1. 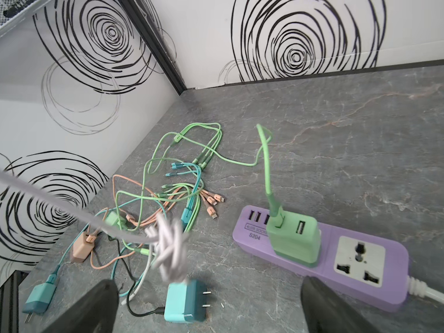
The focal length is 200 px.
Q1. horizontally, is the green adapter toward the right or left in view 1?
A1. right

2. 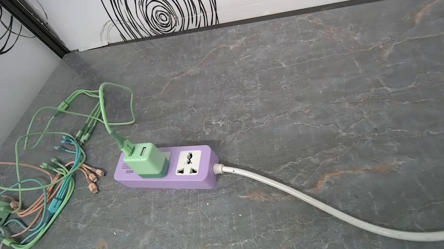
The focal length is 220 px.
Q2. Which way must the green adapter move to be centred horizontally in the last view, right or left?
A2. right

